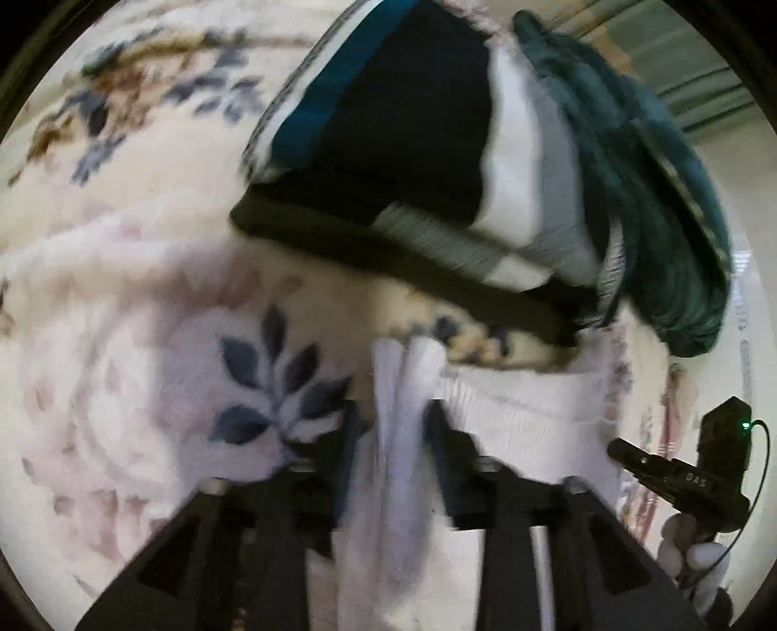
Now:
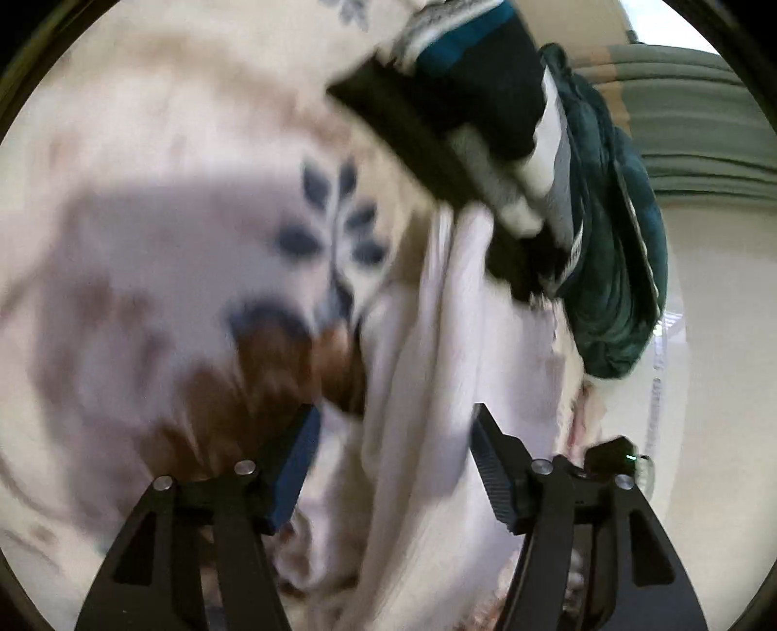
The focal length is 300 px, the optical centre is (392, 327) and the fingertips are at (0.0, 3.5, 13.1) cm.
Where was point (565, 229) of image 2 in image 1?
[578, 265]
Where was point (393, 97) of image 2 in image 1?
[286, 206]
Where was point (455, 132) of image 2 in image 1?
[381, 214]
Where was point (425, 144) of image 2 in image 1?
[361, 234]
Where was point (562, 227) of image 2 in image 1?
[574, 265]
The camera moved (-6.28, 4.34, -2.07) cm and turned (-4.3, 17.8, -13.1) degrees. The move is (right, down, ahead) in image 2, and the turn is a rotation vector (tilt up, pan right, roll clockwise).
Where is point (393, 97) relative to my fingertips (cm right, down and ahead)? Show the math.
In image 1: (286, 206)
Lens distortion: significant, but it mostly cancels in the depth
Corrected for the turn = (286, 206) rotated by (4.3, -17.8, 13.1) degrees = (200, 118)
Shift in x = 200 - 393 = -193 px
Pixels from centre = 200 - 392 = -192 px
Depth = (focal length * move right - pixels from centre * move ahead) / shift = (300 * (-6.28) - (-192) * (-2.07)) / (-193) = (-1884 - 397.44) / (-193) = -2281.44 / (-193) = 11.8 cm
Right of the camera ~ 0.0 cm
Down from the camera ~ -11.6 cm
Offset = (right, down, depth) - fingertips = (0.0, -11.6, 11.8) - (0.0, 3.5, 13.1) = (0.0, -15.1, -1.3) cm
Between the fingers? no
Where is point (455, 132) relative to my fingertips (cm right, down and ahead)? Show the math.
In image 1: (381, 214)
Lens distortion: too large to triangulate
Depth ~ 13.5 cm
Right of the camera ~ 3.4 cm
Down from the camera ~ -10.6 cm
Offset = (right, down, depth) - fingertips = (3.4, -10.6, 13.5) - (0.0, 3.5, 13.1) = (3.4, -14.1, 0.4) cm
Between the fingers? no
